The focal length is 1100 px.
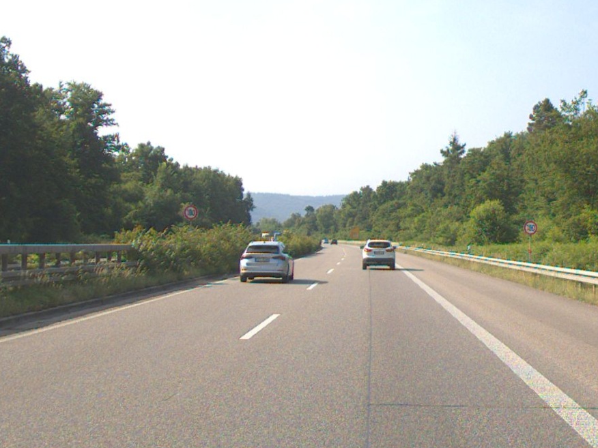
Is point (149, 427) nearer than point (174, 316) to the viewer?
Yes

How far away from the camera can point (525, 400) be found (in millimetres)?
10701

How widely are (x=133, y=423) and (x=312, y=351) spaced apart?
6.23 m

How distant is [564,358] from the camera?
1461 centimetres

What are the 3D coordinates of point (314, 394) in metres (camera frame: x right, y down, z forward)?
(0.15, 1.64, 11.16)

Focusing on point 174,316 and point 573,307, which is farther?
point 573,307

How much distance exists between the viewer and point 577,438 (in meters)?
8.62

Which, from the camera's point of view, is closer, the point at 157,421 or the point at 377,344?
the point at 157,421

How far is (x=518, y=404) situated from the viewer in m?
10.4

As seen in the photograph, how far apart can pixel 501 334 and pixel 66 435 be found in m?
10.8

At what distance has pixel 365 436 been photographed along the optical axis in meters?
8.82

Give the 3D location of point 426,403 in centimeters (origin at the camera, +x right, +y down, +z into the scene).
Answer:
(123, 164, 1048)

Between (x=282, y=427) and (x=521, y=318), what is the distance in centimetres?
1400

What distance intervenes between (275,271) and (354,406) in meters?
28.3

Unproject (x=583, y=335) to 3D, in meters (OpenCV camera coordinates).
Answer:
(4.83, 1.80, 18.37)

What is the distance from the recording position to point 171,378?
12455mm

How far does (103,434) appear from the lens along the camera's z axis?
8.95m

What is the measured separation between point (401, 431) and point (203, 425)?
1.67 meters

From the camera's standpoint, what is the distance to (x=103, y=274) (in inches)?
1096

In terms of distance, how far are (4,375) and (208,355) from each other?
10.0ft

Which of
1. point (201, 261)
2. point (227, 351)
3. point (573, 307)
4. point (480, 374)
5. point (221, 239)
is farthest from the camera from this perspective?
point (221, 239)

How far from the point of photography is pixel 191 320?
21.5 metres

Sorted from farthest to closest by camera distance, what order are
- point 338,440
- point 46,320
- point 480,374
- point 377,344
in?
1. point 46,320
2. point 377,344
3. point 480,374
4. point 338,440
